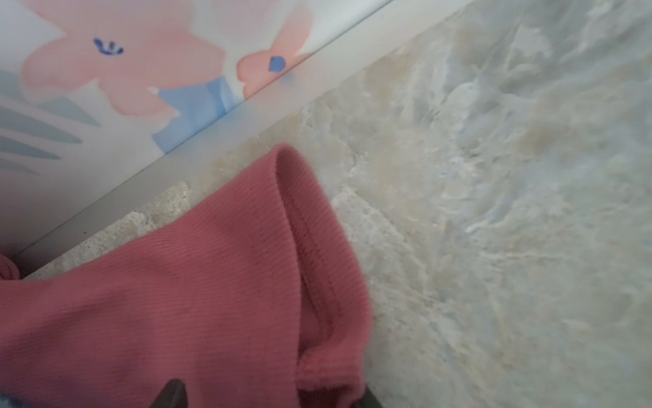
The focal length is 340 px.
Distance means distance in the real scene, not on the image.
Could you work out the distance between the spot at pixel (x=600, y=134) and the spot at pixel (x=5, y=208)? about 0.255 meters
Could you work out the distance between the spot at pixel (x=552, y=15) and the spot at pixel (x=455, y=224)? about 0.061 meters
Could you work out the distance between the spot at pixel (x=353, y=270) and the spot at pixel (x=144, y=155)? about 0.129 meters
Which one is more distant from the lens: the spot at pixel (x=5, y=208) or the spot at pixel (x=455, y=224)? the spot at pixel (x=5, y=208)
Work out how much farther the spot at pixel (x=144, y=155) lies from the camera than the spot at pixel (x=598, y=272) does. about 0.073 meters
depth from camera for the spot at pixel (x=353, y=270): about 0.106 meters
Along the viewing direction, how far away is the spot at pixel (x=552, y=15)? about 0.107 meters
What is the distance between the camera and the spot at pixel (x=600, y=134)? about 0.098 meters
